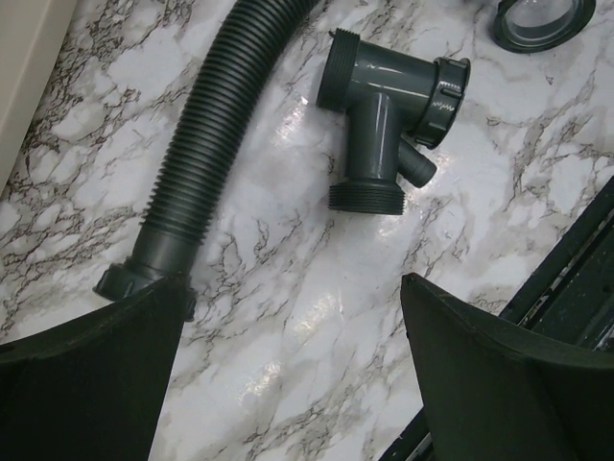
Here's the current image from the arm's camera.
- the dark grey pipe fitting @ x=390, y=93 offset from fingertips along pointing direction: 16 cm
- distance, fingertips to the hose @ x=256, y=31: 20 cm
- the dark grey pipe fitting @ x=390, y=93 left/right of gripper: right
